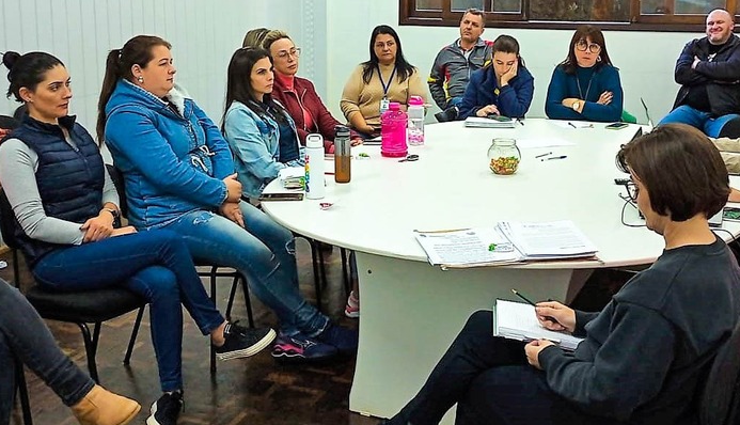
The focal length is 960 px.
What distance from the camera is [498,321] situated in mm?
2267

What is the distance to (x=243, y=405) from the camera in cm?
324

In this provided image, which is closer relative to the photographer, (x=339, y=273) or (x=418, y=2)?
(x=339, y=273)

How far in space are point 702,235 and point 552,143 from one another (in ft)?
8.75

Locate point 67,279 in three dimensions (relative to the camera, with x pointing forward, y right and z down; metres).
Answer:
(3.02, -0.95, 0.21)

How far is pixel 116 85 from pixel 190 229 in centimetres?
57

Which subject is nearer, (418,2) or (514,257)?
(514,257)

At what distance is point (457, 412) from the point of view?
232cm

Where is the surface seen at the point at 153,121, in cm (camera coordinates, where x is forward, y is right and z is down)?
(341, -77, -33)

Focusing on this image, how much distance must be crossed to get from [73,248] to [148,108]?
2.01ft

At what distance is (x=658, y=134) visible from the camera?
6.43ft

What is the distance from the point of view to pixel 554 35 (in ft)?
23.5

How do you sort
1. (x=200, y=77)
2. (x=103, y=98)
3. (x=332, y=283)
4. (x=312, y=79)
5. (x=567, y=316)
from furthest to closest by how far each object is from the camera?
(x=312, y=79)
(x=200, y=77)
(x=332, y=283)
(x=103, y=98)
(x=567, y=316)

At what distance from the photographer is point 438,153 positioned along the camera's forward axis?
435 cm

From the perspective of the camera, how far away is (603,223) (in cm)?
298

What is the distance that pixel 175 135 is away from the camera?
352cm

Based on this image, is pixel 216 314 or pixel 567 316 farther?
pixel 216 314

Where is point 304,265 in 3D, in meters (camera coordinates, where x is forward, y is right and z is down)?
(4.93, -0.34, 0.27)

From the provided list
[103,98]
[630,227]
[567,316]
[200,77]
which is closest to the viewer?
[567,316]

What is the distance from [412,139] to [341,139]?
3.62 feet

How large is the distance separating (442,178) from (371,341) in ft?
2.79

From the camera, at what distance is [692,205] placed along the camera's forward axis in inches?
75.9

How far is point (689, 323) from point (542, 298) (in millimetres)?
1002
